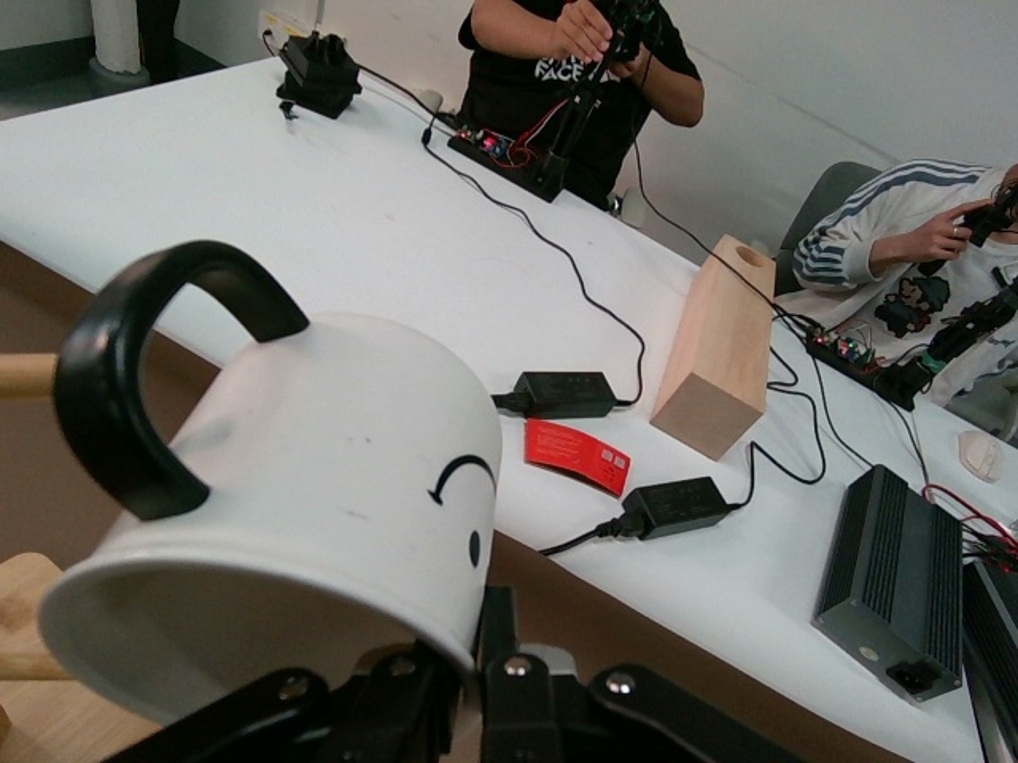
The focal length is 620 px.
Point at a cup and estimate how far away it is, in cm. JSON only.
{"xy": [318, 493], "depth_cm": 11.0}
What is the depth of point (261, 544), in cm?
9.9
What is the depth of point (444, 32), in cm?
176.9
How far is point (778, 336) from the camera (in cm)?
99.0
